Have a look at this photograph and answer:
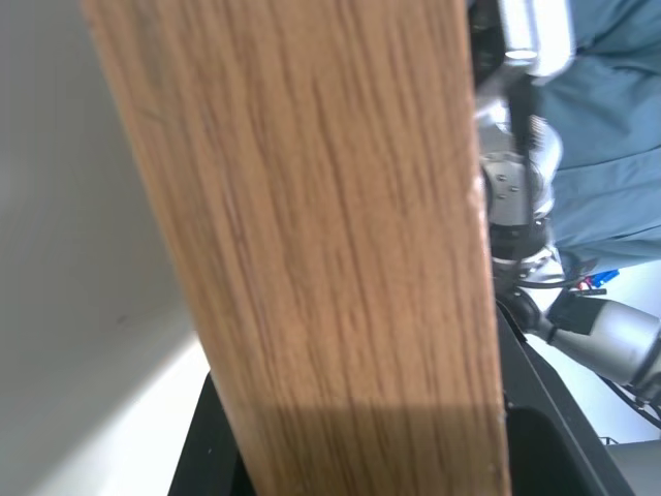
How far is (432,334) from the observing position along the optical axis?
0.055m

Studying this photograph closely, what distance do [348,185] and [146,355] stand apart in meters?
0.142

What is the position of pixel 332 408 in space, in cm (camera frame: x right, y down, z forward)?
(0.0, 2.2, 5.7)

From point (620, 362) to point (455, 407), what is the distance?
35.3 centimetres

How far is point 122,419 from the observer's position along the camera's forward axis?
0.489 ft

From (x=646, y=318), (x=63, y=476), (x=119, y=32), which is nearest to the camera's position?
(x=119, y=32)

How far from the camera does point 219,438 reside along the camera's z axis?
6.5 cm

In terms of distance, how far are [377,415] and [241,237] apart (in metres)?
0.031

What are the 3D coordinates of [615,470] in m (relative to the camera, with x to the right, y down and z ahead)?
(0.043, 0.034, 0.061)

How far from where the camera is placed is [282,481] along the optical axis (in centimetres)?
6.0

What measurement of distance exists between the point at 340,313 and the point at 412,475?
0.028 metres

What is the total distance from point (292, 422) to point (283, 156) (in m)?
0.037

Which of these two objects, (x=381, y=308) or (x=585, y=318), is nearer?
(x=381, y=308)

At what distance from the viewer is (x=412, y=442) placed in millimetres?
58

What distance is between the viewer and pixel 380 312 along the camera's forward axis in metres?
0.054

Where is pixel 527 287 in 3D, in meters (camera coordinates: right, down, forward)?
(0.167, 0.033, 0.345)

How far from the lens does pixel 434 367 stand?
2.18 inches

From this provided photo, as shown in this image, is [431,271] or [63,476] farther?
[63,476]

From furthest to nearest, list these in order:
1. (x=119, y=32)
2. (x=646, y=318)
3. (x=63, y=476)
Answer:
(x=646, y=318) → (x=63, y=476) → (x=119, y=32)

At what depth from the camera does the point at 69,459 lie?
0.428ft

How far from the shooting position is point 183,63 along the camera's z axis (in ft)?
0.161

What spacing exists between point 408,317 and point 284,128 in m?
0.029

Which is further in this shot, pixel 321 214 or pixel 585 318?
pixel 585 318
